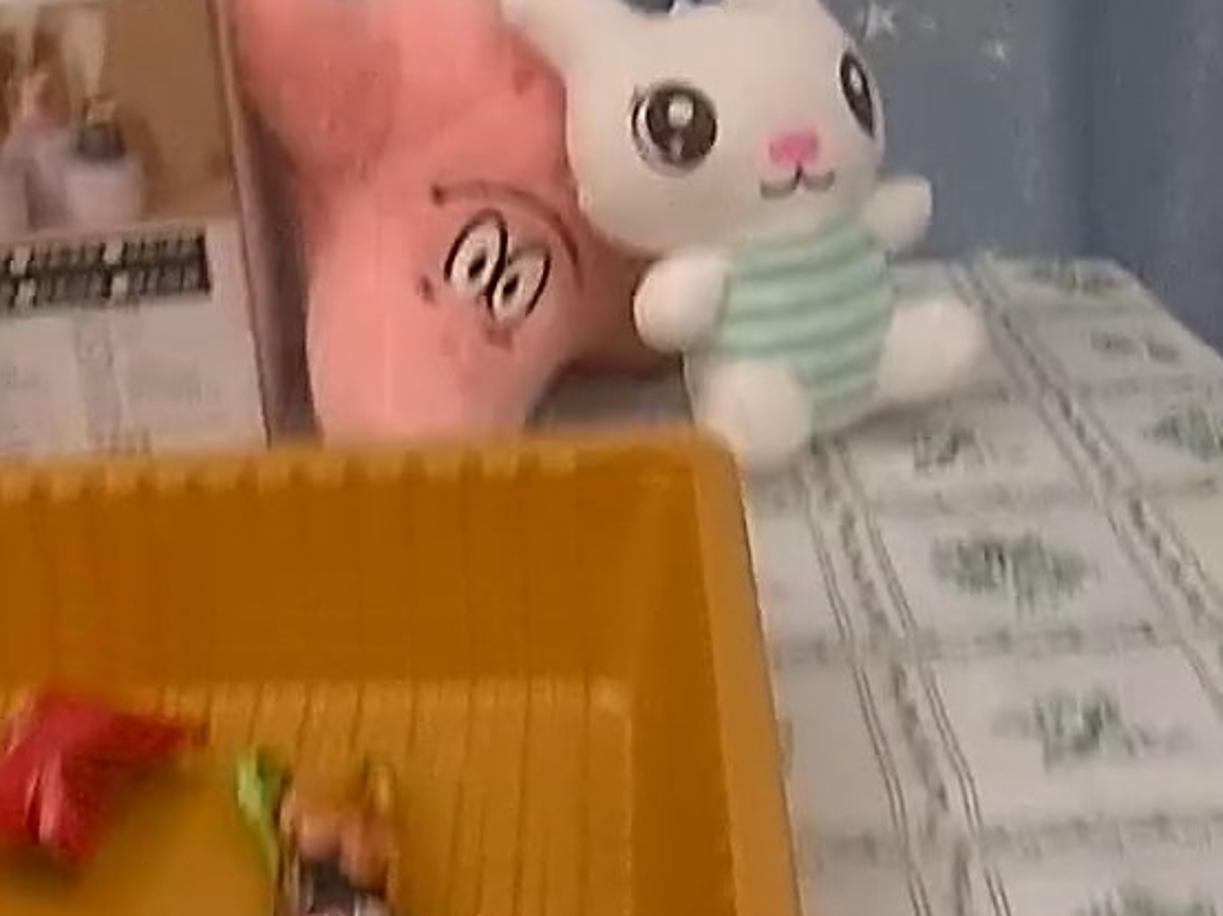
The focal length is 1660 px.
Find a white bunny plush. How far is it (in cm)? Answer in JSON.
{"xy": [720, 122], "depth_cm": 50.4}
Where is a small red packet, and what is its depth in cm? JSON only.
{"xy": [47, 780], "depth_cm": 39.4}
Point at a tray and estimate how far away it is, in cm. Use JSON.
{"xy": [524, 619], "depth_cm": 44.0}
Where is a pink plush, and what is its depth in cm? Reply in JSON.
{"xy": [464, 281], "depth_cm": 55.6}
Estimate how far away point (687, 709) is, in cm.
36.3
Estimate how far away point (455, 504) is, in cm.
43.1
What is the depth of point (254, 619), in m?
0.45
